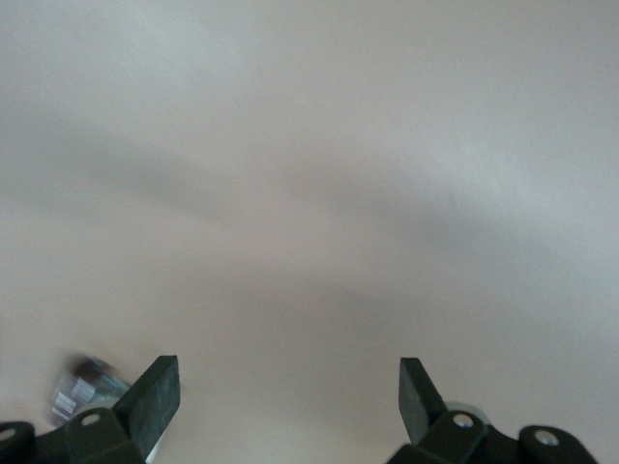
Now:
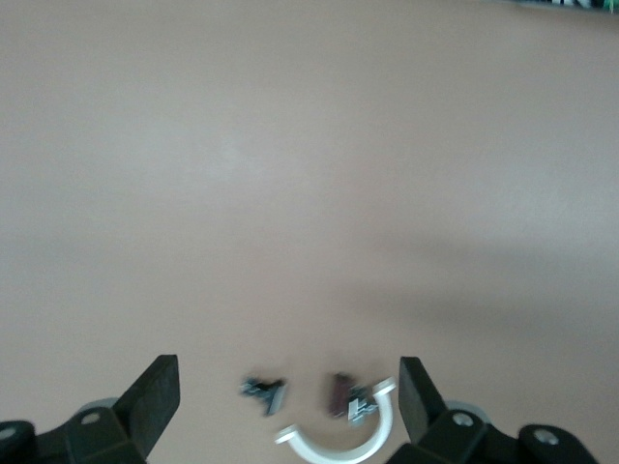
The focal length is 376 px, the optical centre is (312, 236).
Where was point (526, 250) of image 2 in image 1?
[444, 243]
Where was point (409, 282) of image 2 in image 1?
[240, 247]
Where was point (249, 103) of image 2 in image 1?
out of view
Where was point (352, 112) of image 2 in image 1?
out of view
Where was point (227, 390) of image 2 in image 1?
out of view
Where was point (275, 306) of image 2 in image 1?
out of view
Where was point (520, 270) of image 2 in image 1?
[425, 271]
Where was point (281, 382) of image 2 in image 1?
out of view
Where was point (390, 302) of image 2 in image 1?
[200, 271]
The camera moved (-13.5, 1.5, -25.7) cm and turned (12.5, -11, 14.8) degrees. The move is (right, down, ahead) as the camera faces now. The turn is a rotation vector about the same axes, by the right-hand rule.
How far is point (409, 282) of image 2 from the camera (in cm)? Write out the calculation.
Same point in image 1: (240, 247)
Lens distortion: small
With the camera's turn undone = (240, 247) rotated by (-12.5, 11, -14.8) degrees = (327, 339)
Parallax in x = 327 - 409 = -82 px
Pixels from centre = 327 - 312 = 15 px
Depth = (focal length * move right - pixels from centre * move ahead) / parallax = (376 * (-13.5) - 15 * (-25.7)) / (-82) = (-5076 - (-385.5)) / (-82) = -4690.5 / (-82) = 57.2 cm
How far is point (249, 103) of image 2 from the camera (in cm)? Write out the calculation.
Same point in image 1: out of view, so can't triangulate
Depth: about 55.8 cm
